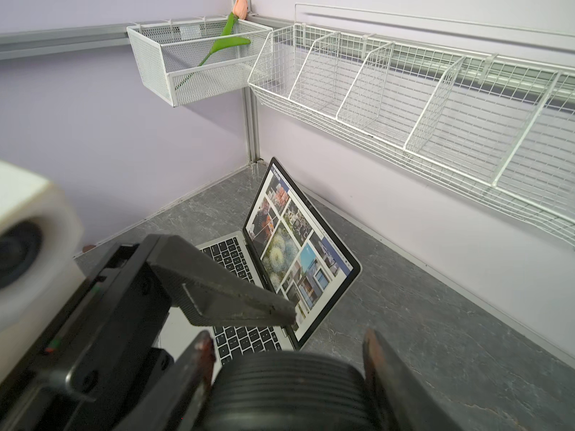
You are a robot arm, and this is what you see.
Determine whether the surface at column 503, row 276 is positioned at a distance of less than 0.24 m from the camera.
No.
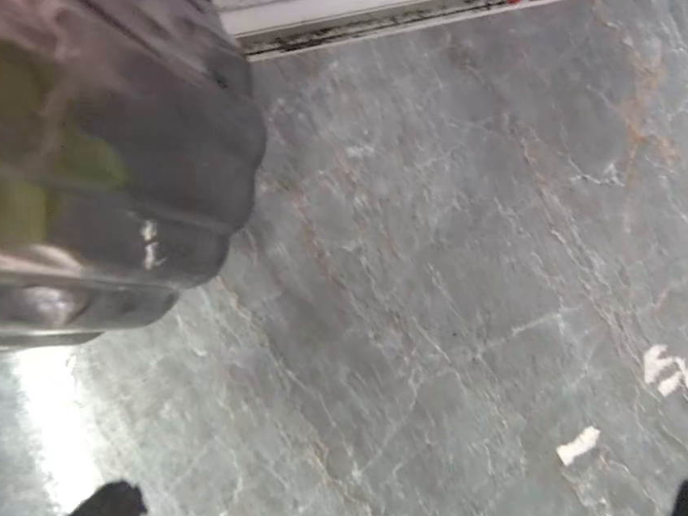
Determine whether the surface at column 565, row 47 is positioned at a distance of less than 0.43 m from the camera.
Yes.
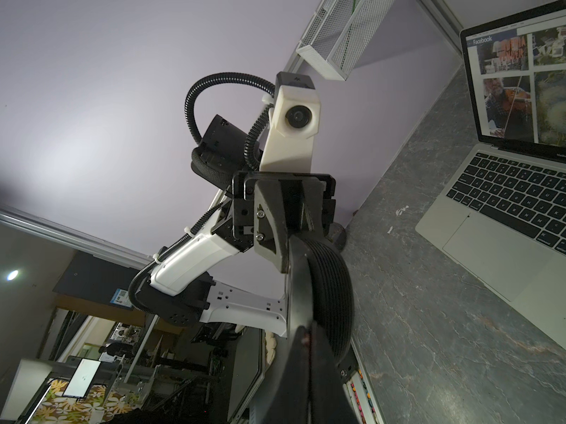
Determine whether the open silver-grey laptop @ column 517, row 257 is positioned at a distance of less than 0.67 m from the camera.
Yes.
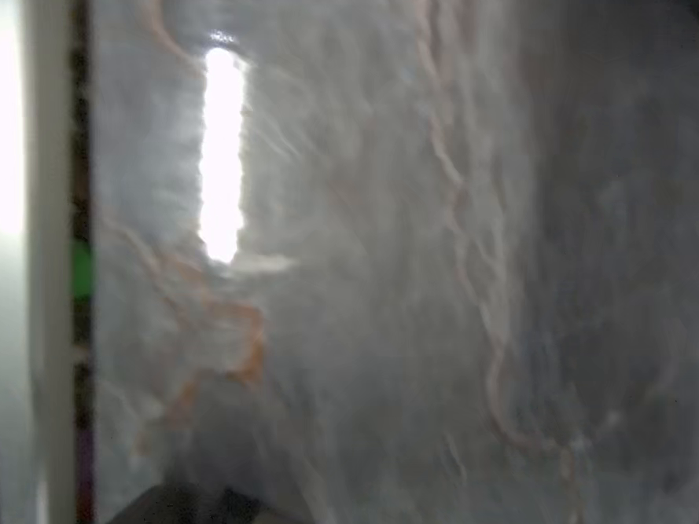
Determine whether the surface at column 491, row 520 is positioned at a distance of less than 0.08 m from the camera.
No.
